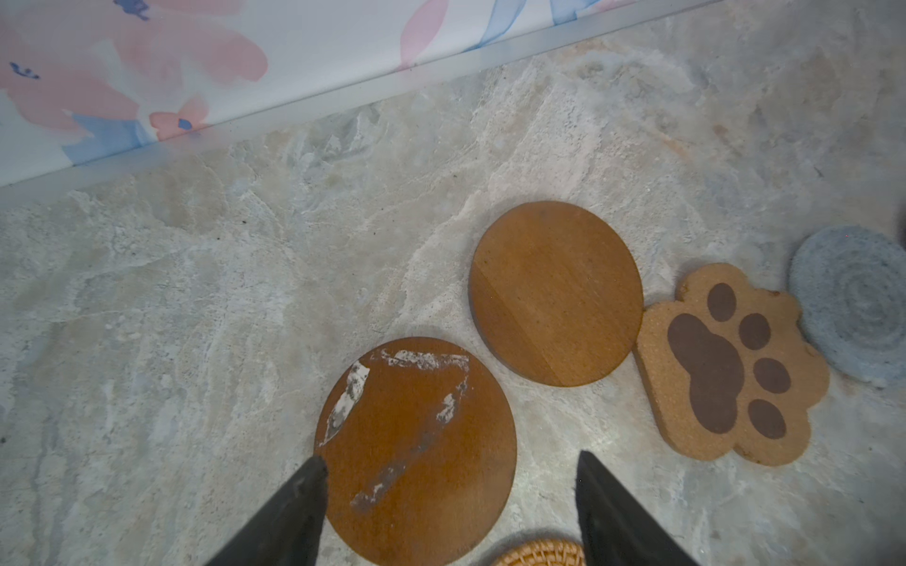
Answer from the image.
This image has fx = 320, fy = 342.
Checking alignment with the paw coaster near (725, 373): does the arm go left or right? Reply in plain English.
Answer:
I'm going with right.
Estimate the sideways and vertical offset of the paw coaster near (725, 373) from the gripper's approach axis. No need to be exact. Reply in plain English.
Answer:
It's 18 centimetres to the right and 4 centimetres down.
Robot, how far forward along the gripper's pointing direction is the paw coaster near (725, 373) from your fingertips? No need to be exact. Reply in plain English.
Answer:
9 centimetres from the fingertips.
